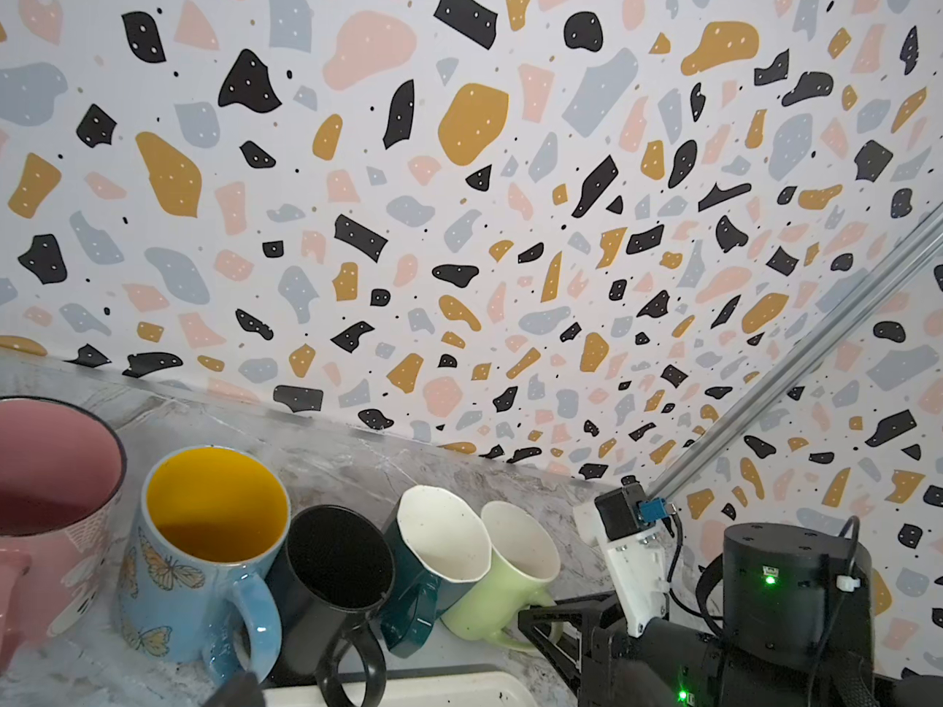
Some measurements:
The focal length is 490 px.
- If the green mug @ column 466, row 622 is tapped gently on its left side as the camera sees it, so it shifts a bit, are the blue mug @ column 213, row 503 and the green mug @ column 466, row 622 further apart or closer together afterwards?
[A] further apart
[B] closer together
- A
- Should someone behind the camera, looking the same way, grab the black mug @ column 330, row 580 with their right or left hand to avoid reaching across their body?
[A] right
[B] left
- B
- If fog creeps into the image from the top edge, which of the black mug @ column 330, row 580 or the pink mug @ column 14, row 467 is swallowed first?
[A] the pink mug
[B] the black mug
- A
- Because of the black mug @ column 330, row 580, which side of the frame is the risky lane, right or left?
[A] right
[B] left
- B
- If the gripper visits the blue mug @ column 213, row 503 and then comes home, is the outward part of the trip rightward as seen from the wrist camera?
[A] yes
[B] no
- B
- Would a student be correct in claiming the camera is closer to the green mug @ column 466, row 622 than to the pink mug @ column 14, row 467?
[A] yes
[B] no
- B
